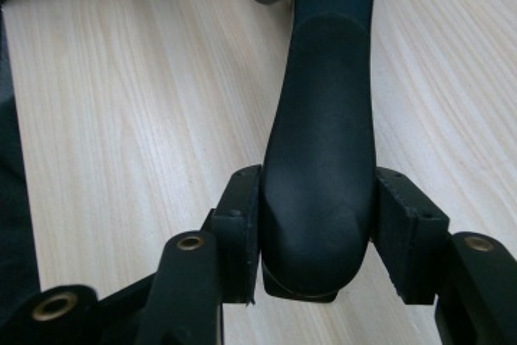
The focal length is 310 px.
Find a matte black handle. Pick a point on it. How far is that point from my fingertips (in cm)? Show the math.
Where the fingertips would meet: at (314, 190), depth ≈ 11.2 cm
Matte black handle: at (318, 168), depth ≈ 9.3 cm
Forward = object depth - fingertip depth = 9.3 - 11.2 = -1.9 cm
Right of the fingertips ≈ 0.0 cm
Down from the fingertips ≈ -0.8 cm
Distance = sqrt(forward^2 + right^2 + down^2) = sqrt((-1.9)^2 + 0.0^2 + (-0.8)^2) = 2.1 cm
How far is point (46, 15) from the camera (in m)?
0.23
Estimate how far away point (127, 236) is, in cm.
18.5
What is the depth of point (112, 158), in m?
0.20
